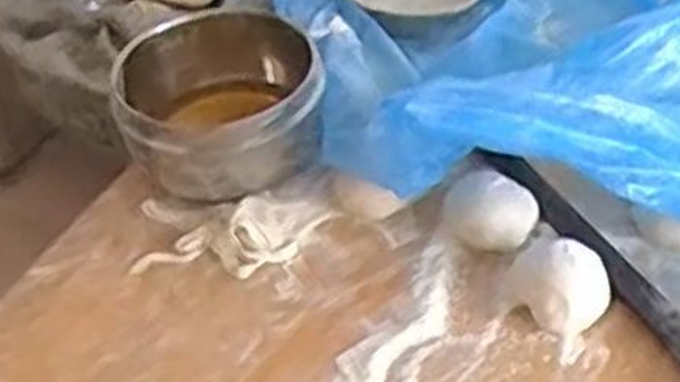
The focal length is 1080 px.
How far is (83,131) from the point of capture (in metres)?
1.25

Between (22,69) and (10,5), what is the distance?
10.2 cm

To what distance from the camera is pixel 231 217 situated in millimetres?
786

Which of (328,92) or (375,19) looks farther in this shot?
(375,19)

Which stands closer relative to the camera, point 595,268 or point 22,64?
point 595,268

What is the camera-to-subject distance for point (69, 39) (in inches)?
43.95

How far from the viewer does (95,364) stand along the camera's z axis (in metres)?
0.74

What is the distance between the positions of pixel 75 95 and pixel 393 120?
2.037ft

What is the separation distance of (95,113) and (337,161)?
0.48 metres

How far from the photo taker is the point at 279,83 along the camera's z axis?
0.86 metres

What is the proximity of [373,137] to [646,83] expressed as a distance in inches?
10.03

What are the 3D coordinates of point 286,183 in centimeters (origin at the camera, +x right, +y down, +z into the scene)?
(-4.1, -0.6, 82.1)

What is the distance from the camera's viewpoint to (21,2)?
3.908 feet

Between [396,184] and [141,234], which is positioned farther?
[141,234]

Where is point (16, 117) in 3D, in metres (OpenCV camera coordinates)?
(-0.371, -0.084, 1.253)

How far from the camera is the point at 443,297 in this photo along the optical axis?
0.73 meters

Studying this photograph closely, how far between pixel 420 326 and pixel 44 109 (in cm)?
66.8

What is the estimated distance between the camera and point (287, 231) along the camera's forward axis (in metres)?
0.79

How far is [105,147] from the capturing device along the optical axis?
1.28 metres

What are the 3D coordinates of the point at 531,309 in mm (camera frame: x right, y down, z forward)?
(127, 79, 712)

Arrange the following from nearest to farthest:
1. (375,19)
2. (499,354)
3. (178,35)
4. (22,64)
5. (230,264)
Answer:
(499,354) < (230,264) < (178,35) < (375,19) < (22,64)

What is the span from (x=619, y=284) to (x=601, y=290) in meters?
0.01

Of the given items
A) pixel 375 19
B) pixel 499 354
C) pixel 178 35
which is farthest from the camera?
pixel 375 19
